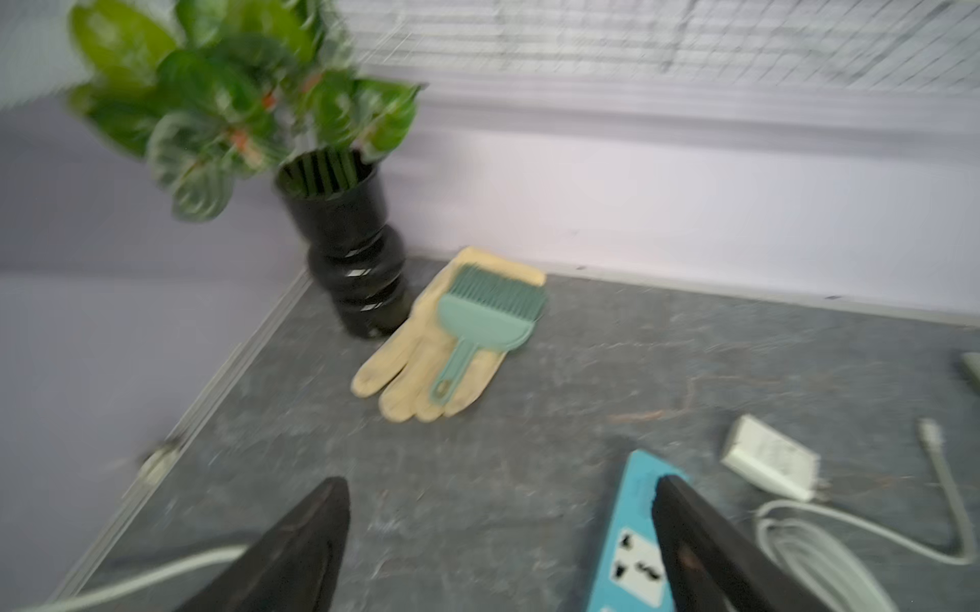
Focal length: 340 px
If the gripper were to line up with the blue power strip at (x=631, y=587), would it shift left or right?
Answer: right
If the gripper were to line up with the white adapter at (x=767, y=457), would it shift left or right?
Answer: right
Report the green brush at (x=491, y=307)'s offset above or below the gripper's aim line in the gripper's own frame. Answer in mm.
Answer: 108 mm down
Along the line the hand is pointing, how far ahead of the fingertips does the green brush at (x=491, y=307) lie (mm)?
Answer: 311 mm
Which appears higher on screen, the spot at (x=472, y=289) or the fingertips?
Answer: the spot at (x=472, y=289)
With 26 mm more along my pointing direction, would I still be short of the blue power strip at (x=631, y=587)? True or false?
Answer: true
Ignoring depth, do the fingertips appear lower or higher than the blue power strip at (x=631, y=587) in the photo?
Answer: higher
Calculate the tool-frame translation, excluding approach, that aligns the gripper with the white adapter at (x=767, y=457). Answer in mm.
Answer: 243 mm to the right, 164 mm down
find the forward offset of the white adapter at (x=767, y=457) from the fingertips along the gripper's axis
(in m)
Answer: 0.150 m
